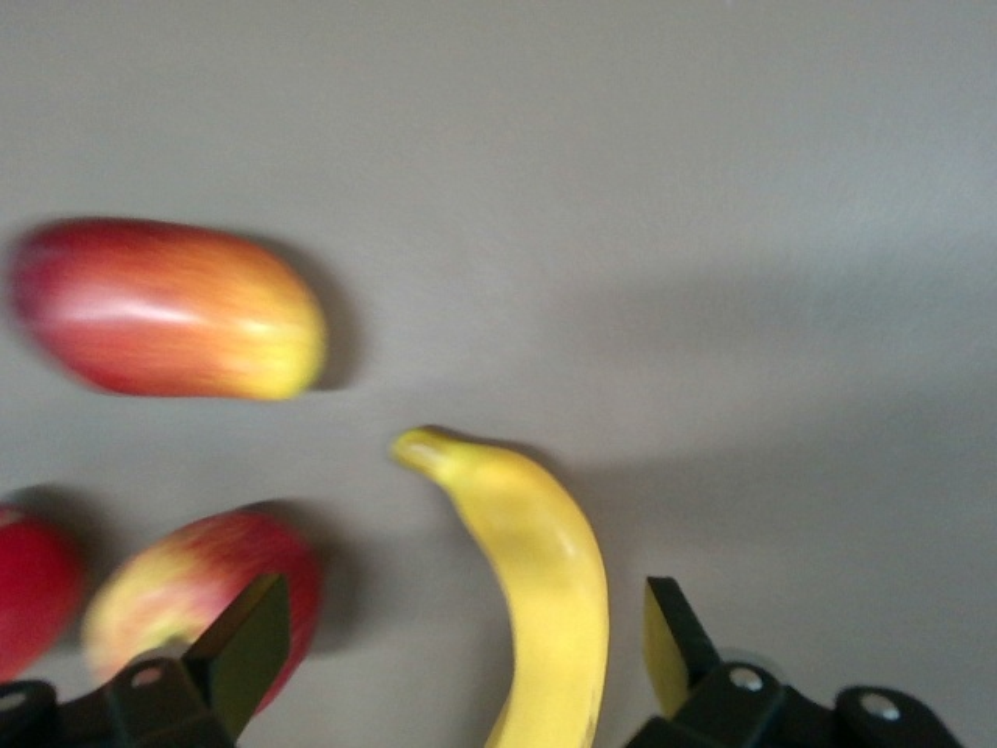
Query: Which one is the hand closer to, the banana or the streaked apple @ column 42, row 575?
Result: the banana
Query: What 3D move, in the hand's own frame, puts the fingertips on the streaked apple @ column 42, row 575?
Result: left by 6.8 inches, down by 0.9 inches, forward by 2.8 inches
